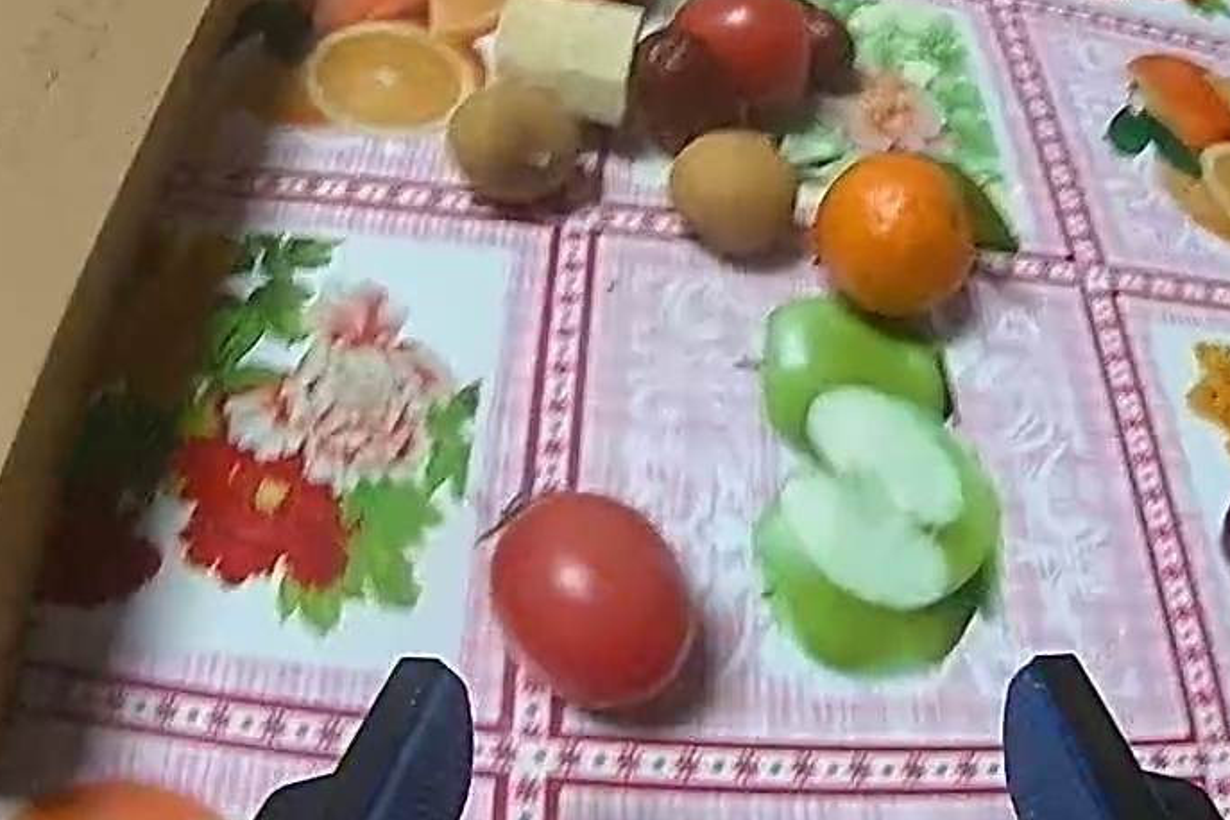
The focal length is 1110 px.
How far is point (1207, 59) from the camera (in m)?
0.339
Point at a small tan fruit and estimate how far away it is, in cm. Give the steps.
Position in the image: (734, 183)
Edge pixels: (689, 145), (782, 238)
Span in pixels = √((782 − 689)² + (238 − 145)²) = 132 px
Physical span ≈ 2.8 cm
Distance = focal length × physical span / span in pixels = 1110 × 2.8 / 132 = 23.5 cm
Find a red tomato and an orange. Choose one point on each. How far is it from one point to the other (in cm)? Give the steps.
Red tomato: at (586, 579), depth ≈ 15.8 cm
Orange: at (894, 240), depth ≈ 22.1 cm
Difference across the image ≈ 7.9 cm
Depth difference = 22.1 − 15.8 = 6.3 cm
Straight-line distance = √(difference across the image² + depth difference²) = √(7.9² + 6.3²) = 10.1 cm
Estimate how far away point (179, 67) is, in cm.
19.8
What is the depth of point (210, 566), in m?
0.176
